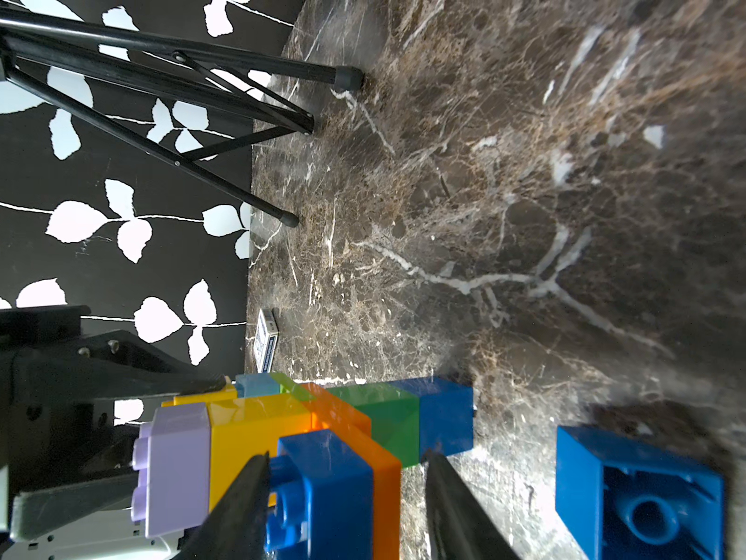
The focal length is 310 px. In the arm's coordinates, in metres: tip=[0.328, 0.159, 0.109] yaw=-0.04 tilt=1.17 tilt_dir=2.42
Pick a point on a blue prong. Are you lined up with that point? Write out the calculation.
Blue prong: at (325, 484)
Going straight down, the gripper lands at: (344, 467)
Offset right in the picture ≈ 0.008 m (measured parallel to the ground, though from here the point appears left of the landing spot)
Offset up in the picture ≈ 0.000 m
Picture right, in the arm's axes = (cos(yaw), sin(yaw)) = (cos(-0.04), sin(-0.04)) = (0.999, -0.040)
Picture up, in the arm's axes = (-sin(yaw), cos(yaw)) = (0.040, 0.999)
Move = offset right × picture right + offset up × picture up = 0.008 × (0.999, -0.040) + 0.000 × (0.040, 0.999) = (0.008, 0.000) m
Goal = tip + move = (0.328, 0.159) + (0.008, 0.000) = (0.336, 0.159) m
Distance to move = √(0.008² + 0.000²) = 0.008 m
Lined up (within 0.02 m)? 0.008 < 0.02, so yes
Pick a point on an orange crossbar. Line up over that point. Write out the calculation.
Orange crossbar: at (383, 484)
Going straight down, the gripper lands at: (344, 467)
Offset right in the picture ≈ 0.009 m
Offset up in the picture ≈ -0.003 m
Picture right, in the arm's axes = (cos(yaw), sin(yaw)) = (cos(-0.04), sin(-0.04)) = (0.999, -0.040)
Picture up, in the arm's axes = (-sin(yaw), cos(yaw)) = (0.040, 0.999)
Move = offset right × picture right + offset up × picture up = 0.009 × (0.999, -0.040) + (-0.003) × (0.040, 0.999) = (0.009, -0.003) m
Goal = tip + move = (0.328, 0.159) + (0.009, -0.003) = (0.337, 0.156) m
Distance to move = √(0.009² + (-0.003)²) = 0.009 m
Lined up before moving (within 0.02 m)? 0.009 < 0.02, so yes
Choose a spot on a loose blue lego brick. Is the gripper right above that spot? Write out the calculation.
Loose blue lego brick: at (635, 500)
Going straight down, the gripper lands at: (344, 467)
Offset right in the picture ≈ 0.039 m
Offset up in the picture ≈ -0.009 m
Picture right, in the arm's axes = (cos(yaw), sin(yaw)) = (cos(-0.04), sin(-0.04)) = (0.999, -0.040)
Picture up, in the arm's axes = (-sin(yaw), cos(yaw)) = (0.040, 0.999)
Move = offset right × picture right + offset up × picture up = 0.039 × (0.999, -0.040) + (-0.009) × (0.040, 0.999) = (0.039, -0.011) m
Goal = tip + move = (0.328, 0.159) + (0.039, -0.011) = (0.367, 0.148) m
Distance to move = √(0.039² + (-0.011)²) = 0.041 m
Lined up (within 0.02 m)? 0.041 ≥ 0.02, so no
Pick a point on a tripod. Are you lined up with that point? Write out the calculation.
Tripod: at (286, 126)
Going straight down, the gripper lands at: (344, 467)
Offset right in the picture ≈ -0.249 m
Offset up in the picture ≈ 0.275 m
Picture right, in the arm's axes = (cos(yaw), sin(yaw)) = (cos(-0.04), sin(-0.04)) = (0.999, -0.040)
Picture up, in the arm's axes = (-sin(yaw), cos(yaw)) = (0.040, 0.999)
Move = offset right × picture right + offset up × picture up = -0.249 × (0.999, -0.040) + 0.275 × (0.040, 0.999) = (-0.238, 0.285) m
Goal = tip + move = (0.328, 0.159) + (-0.238, 0.285) = (0.090, 0.444) m
Distance to move = √((-0.238)² + 0.285²) = 0.371 m
Lined up (within 0.02 m)? 0.371 ≥ 0.02, so no
